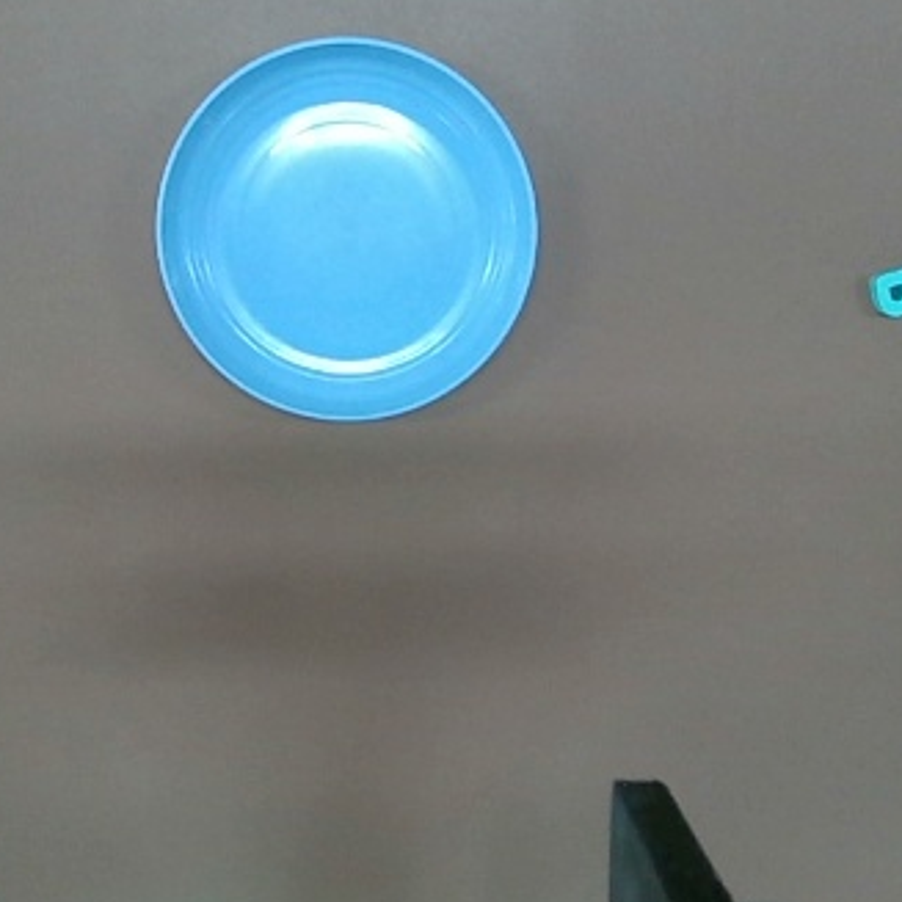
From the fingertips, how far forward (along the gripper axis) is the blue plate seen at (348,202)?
41.8 centimeters.
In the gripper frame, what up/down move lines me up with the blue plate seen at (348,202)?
Up: 13.1 centimeters.
